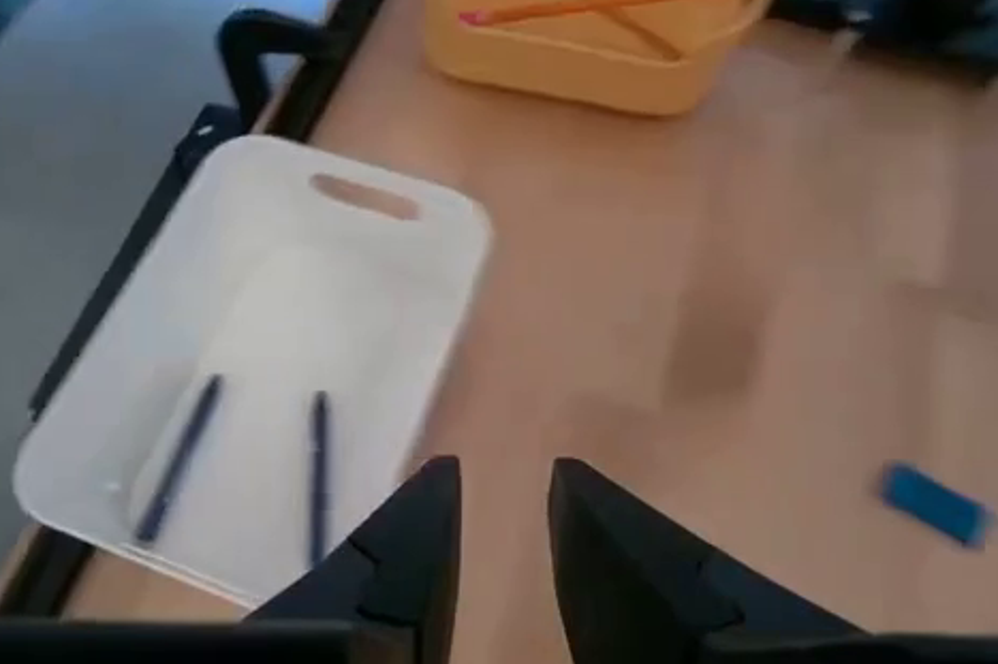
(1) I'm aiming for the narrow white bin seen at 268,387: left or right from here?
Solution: left
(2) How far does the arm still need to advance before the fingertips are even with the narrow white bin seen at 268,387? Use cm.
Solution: 23.9
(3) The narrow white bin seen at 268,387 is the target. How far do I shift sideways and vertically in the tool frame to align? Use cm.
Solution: 10.3 left; 7.6 down
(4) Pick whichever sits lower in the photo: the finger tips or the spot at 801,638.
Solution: the spot at 801,638
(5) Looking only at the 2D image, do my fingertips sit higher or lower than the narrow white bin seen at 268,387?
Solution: lower
